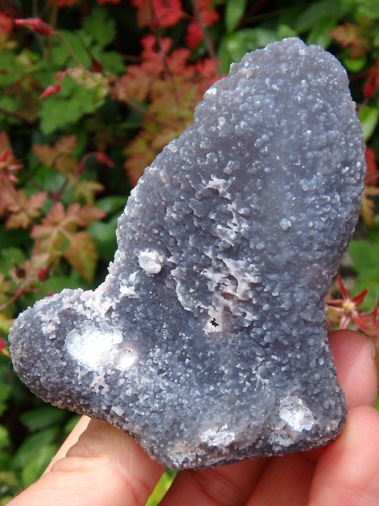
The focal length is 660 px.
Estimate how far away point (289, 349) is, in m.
0.18
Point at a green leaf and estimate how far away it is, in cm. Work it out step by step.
Pixel: (67, 106)
Opposite edges: (41, 122), (95, 88)
Apparent span = √((95 - 41)² + (122 - 88)²) = 64 px
Real span ≈ 2.5 cm
Distance from the camera = focal length × real span / apparent span = 660 × 2.5 / 64 = 25.8 cm
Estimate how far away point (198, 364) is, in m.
0.18
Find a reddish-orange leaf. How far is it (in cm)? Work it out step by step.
Pixel: (82, 254)
Opposite edges: (77, 232), (90, 282)
Apparent span = √((90 - 77)² + (282 - 232)²) = 52 px
Real span ≈ 1.9 cm
Distance from the camera = focal length × real span / apparent span = 660 × 1.9 / 52 = 24.1 cm
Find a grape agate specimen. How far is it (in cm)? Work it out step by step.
Pixel: (219, 278)
Opposite edges: (140, 442), (328, 53)
Apparent span = √((328 - 140)² + (442 - 53)²) = 432 px
Real span ≈ 11.6 cm
Distance from the camera = focal length × real span / apparent span = 660 × 11.6 / 432 = 17.7 cm
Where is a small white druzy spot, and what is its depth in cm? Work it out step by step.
Pixel: (99, 347)
Opposite edges: (67, 337), (137, 359)
Apparent span = √((137 - 67)² + (359 - 337)²) = 73 px
Real span ≈ 2.1 cm
Distance from the camera = focal length × real span / apparent span = 660 × 2.1 / 73 = 19.0 cm
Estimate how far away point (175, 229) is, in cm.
17.9
